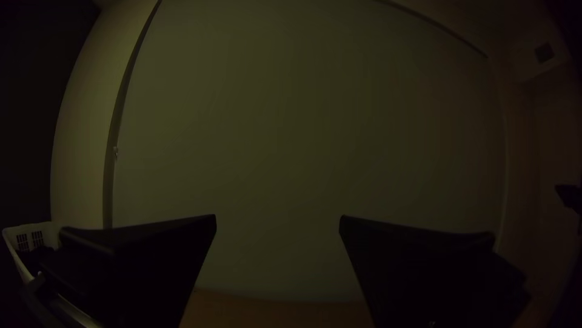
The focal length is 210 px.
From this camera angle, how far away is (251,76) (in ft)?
1.927

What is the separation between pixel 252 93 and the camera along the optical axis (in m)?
0.584

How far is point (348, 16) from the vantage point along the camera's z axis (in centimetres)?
59.6

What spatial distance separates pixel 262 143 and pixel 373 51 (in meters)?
0.501

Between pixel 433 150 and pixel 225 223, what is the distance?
2.380ft

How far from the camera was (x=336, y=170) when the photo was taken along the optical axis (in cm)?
57.9

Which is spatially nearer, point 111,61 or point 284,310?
point 284,310

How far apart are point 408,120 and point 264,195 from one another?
52.5 centimetres

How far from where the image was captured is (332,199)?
57.8cm

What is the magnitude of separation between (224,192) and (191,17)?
660mm

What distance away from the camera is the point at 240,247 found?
57.4 cm

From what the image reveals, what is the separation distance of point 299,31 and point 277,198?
1.788ft

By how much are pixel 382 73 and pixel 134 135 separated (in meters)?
0.860

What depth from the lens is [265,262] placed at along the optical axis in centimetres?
57.4

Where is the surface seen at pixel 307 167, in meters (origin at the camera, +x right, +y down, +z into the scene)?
(0.081, 0.004, 0.578)

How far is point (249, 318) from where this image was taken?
0.432 m

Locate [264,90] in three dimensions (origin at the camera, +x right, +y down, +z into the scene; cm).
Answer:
(-4.0, -22.3, 58.5)

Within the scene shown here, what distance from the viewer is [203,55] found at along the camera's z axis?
23.24 inches

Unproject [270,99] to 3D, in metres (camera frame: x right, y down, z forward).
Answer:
(-0.021, -0.191, 0.584)
